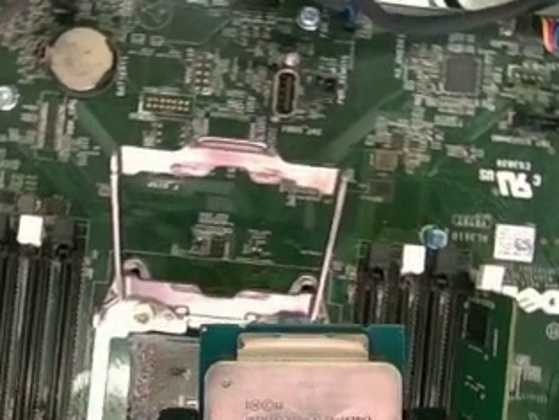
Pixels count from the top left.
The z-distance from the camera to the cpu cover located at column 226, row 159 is 0.224 metres.
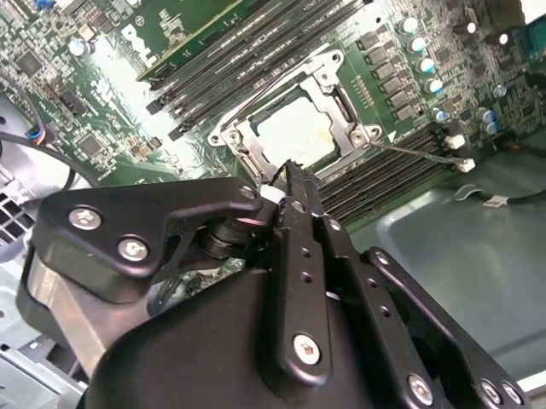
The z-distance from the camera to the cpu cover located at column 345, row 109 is 0.219 metres.
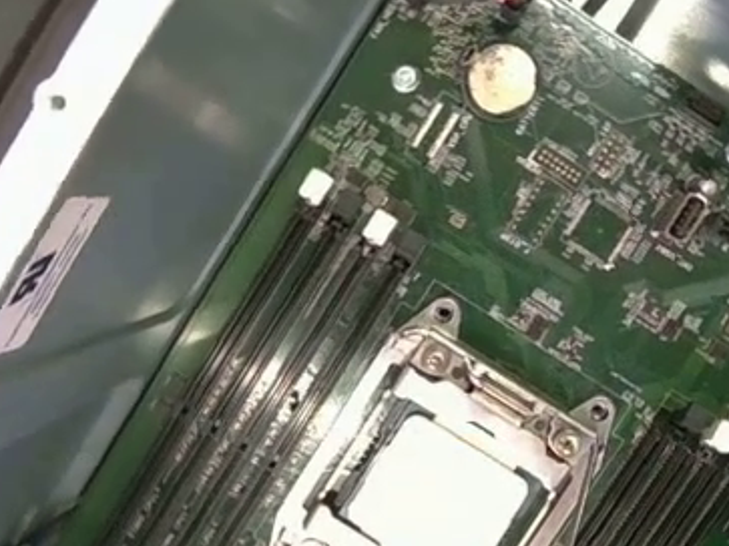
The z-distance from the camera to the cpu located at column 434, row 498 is 0.232 metres.
